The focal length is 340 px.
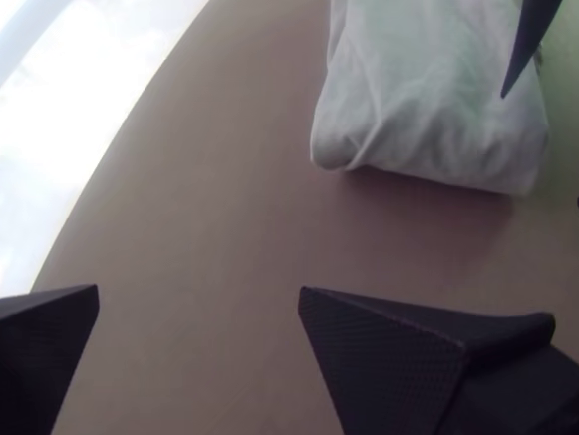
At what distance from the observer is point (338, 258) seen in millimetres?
220

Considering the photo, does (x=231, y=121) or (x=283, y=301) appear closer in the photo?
(x=283, y=301)

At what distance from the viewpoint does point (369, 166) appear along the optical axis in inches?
9.45

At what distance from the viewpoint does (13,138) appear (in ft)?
1.162

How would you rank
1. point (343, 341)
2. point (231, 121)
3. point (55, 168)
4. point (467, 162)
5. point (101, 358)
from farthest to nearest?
point (55, 168) → point (231, 121) → point (101, 358) → point (467, 162) → point (343, 341)

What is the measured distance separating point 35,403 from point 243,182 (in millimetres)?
229

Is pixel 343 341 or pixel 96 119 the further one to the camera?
pixel 96 119

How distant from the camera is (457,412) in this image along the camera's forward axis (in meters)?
0.048

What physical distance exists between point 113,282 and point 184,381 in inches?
4.67

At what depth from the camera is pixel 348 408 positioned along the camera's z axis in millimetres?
83

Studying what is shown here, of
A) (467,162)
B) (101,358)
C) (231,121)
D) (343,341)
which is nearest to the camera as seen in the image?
(343,341)

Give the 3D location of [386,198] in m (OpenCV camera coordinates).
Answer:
(0.066, -0.012, 0.226)

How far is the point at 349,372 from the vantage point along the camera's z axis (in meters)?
0.083

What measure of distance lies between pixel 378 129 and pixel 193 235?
0.163 metres

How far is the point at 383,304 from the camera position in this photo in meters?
0.081

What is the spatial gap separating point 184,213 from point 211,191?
3.0cm

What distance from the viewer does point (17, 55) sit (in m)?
0.329

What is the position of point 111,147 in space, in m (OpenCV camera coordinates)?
(-0.208, -0.085, 0.362)

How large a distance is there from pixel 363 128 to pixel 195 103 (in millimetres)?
212

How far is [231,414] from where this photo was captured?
0.194 meters

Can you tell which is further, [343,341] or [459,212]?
[459,212]

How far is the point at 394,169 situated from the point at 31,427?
0.206 meters

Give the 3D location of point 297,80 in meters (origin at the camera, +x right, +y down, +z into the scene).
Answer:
(0.012, -0.125, 0.300)
